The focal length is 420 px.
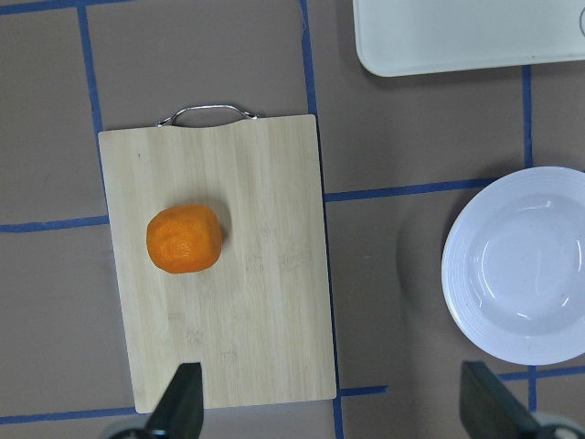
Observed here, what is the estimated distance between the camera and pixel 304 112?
0.477 metres

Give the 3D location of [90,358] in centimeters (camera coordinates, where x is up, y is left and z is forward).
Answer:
(-17.1, 25.2, 51.4)

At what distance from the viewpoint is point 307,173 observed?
0.478 meters

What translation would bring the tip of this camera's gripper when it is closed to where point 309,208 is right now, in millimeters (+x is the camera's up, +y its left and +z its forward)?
(70, -3, 322)

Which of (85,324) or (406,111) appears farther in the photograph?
(85,324)

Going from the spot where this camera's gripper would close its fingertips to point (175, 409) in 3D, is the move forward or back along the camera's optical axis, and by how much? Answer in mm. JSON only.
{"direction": "back", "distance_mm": 44}

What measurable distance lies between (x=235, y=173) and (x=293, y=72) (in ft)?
0.425

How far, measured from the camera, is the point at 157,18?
46.3 centimetres

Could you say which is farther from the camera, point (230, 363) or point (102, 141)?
point (230, 363)

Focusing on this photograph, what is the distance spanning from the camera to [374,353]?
51.5cm

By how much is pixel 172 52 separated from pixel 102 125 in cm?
11.4

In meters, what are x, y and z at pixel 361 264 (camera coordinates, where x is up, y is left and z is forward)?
(-0.055, -0.077, 0.501)

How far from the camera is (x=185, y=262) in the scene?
42.5 cm

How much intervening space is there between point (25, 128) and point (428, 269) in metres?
0.493

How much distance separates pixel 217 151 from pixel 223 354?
0.784 ft

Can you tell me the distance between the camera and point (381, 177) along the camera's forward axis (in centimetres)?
48.8

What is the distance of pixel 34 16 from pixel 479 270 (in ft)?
1.894

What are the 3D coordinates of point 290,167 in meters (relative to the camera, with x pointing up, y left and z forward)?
(0.057, 0.007, 0.477)

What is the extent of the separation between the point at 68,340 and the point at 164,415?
47.4 centimetres

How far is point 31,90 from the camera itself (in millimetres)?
472

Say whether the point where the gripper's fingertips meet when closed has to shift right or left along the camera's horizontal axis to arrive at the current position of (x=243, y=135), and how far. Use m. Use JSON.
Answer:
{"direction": "left", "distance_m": 0.071}

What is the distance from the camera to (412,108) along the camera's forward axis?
47.7 cm

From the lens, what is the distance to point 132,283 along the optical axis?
493 millimetres

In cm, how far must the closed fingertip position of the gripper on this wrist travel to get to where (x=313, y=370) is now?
36.9

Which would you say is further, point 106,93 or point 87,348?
point 87,348
